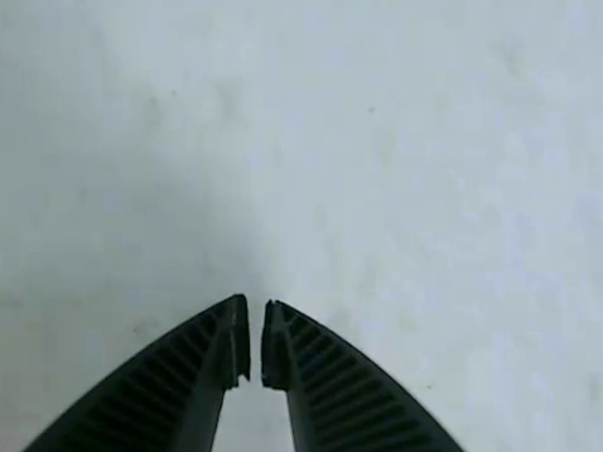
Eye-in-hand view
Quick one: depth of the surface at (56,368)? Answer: 13.9 cm.
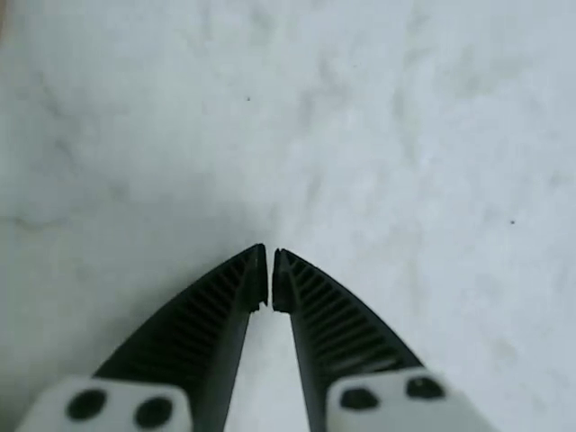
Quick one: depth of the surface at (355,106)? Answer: 14.7 cm.
